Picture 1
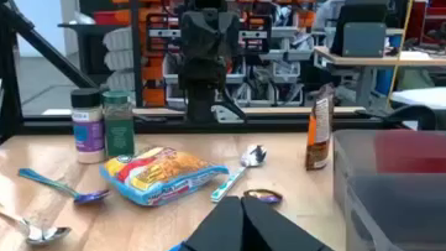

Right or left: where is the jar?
left
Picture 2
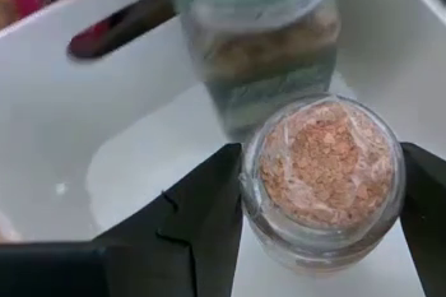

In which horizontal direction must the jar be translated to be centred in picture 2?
left
